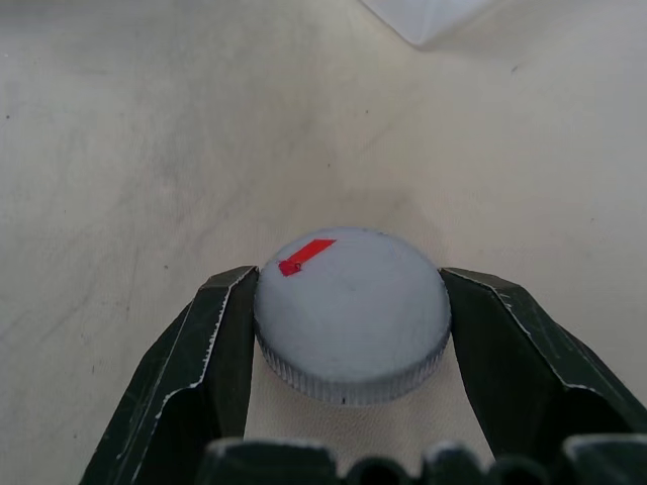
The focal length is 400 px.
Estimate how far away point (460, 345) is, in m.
0.087
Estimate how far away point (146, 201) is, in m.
0.132
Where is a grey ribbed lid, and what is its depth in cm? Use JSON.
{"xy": [351, 305], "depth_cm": 8.6}
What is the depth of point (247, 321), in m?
0.086
